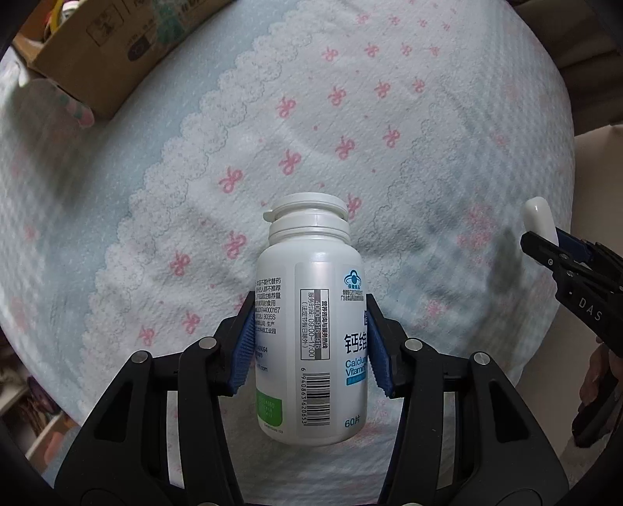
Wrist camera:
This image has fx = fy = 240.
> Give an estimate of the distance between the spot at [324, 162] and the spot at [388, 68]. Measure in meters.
About 0.103 m.
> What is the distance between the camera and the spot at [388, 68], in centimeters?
About 15.0 cm.
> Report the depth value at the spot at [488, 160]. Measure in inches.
6.7 in or so.
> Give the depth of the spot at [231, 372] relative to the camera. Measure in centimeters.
The depth is 6.7 cm.
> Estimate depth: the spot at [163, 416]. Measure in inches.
The depth is 2.1 in.
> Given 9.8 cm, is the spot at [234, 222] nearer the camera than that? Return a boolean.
False
